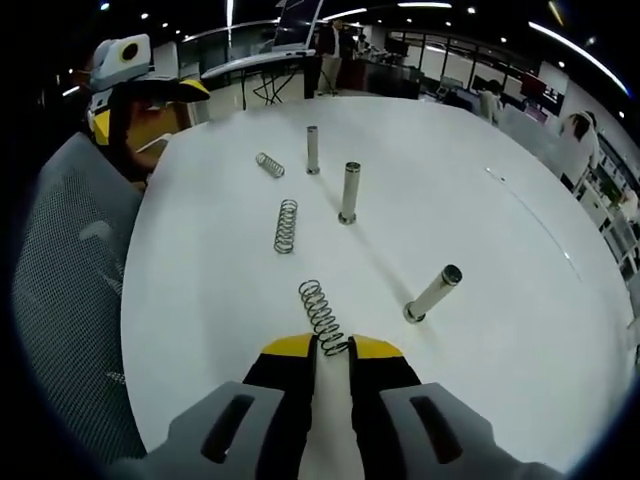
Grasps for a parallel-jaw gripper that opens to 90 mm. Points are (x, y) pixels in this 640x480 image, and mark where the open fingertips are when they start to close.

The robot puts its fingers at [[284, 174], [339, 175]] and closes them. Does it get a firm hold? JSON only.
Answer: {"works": false, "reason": "misses"}

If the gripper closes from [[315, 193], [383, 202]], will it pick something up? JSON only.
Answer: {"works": true}

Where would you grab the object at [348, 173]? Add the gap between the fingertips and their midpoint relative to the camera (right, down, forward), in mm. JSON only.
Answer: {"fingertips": [[329, 179], [372, 216]], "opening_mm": 58, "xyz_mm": [18, -41, 175]}

